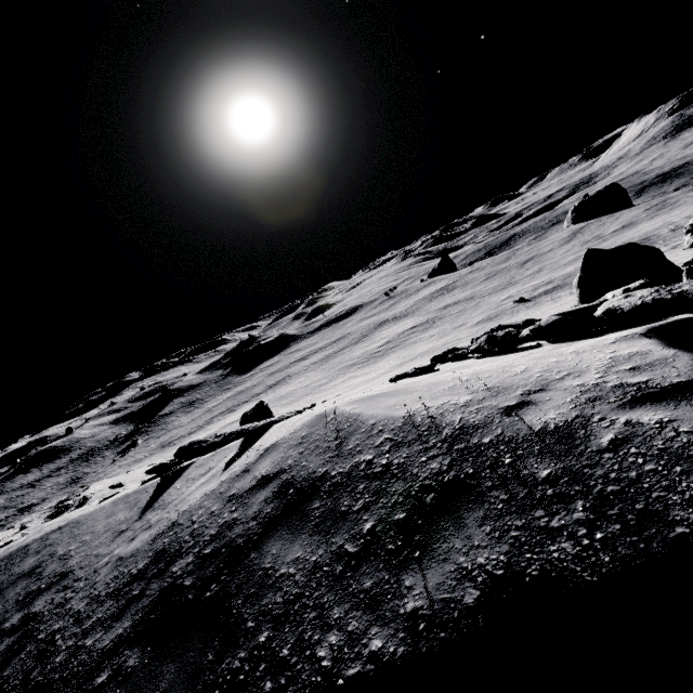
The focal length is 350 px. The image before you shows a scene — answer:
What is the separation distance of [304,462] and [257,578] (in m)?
1.74

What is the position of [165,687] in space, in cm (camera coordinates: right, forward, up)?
(-175, 333, -328)

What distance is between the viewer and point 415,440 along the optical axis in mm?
4316

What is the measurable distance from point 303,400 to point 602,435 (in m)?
39.4

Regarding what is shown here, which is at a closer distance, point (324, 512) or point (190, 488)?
point (324, 512)

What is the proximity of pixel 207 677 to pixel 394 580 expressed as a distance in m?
1.99

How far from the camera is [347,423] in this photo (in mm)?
5648

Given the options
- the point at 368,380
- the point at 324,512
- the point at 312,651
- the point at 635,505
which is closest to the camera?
the point at 635,505

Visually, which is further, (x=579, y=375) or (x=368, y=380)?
(x=368, y=380)

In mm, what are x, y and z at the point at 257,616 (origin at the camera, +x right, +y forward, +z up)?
(-881, 3416, -2663)

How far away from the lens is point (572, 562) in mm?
2316

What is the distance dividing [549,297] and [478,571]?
41.1 metres

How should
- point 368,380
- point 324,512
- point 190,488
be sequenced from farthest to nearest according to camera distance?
point 368,380 → point 190,488 → point 324,512

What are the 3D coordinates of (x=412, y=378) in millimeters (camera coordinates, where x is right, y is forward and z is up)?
(1463, 7738, -713)

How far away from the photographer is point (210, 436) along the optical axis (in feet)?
37.4

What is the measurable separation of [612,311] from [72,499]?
42.6m

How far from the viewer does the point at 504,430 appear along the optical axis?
11.9 ft

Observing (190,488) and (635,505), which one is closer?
(635,505)

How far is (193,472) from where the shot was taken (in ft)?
31.0

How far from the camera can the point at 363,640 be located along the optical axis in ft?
8.72

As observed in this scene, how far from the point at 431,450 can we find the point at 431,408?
87 cm

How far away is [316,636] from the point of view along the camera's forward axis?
2.90 metres

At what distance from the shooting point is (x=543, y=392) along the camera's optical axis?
4047 mm
